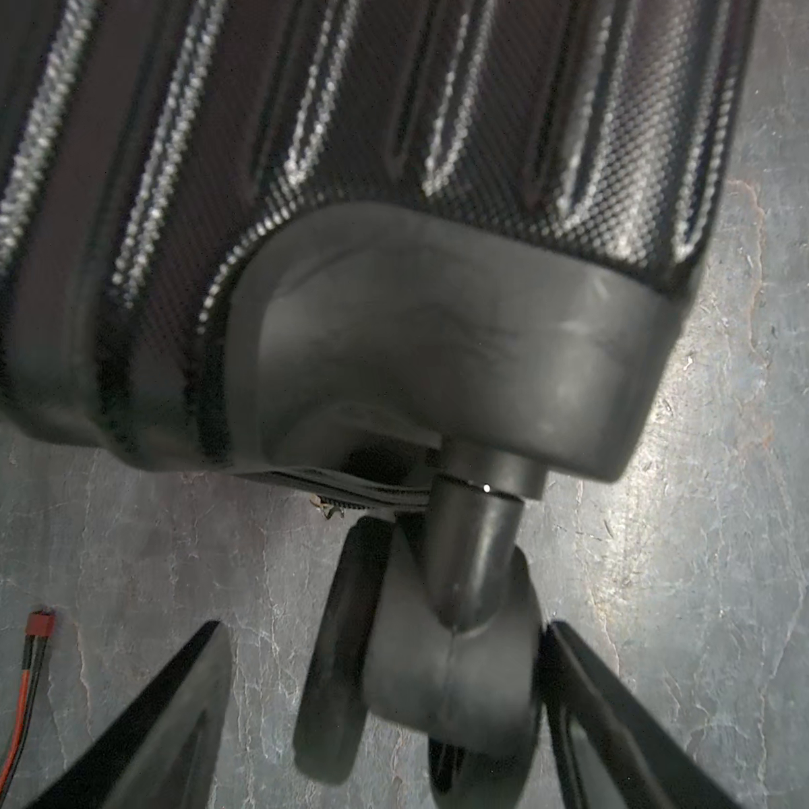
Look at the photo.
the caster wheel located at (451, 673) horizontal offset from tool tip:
1.2 centimetres right
